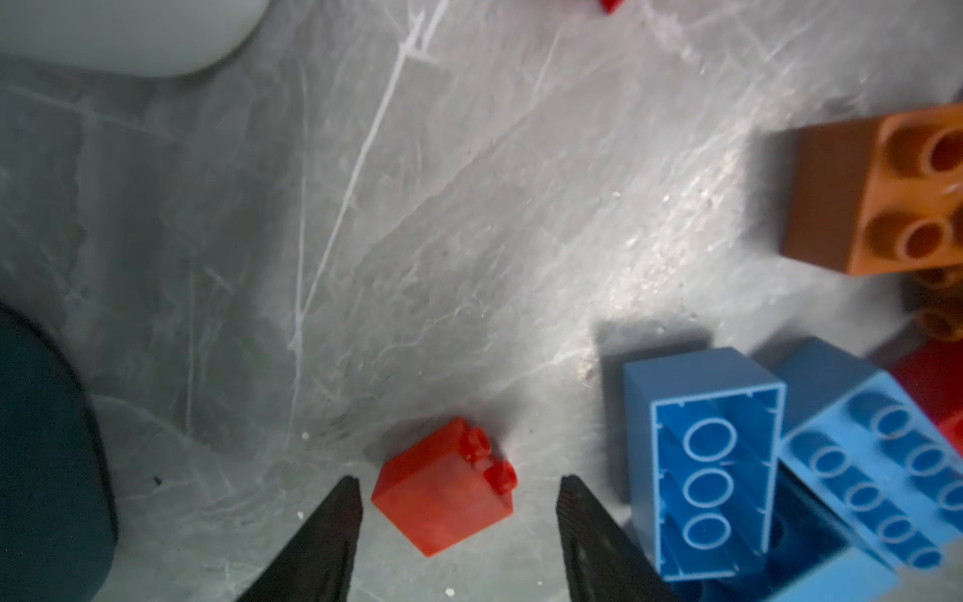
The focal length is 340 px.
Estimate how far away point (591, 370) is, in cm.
11.0
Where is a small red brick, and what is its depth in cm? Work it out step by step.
Location: (443, 500)
Opposite edges: (393, 524), (498, 456)
Size in pixels = sqrt((498 - 393)^2 + (524 - 456)^2) = 125 px
Real size: about 4.2 cm
Distance = focal length * real size / size in pixels = 340 * 4.2 / 125 = 11.4 cm
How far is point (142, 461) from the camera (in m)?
0.139
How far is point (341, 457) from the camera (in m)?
0.130
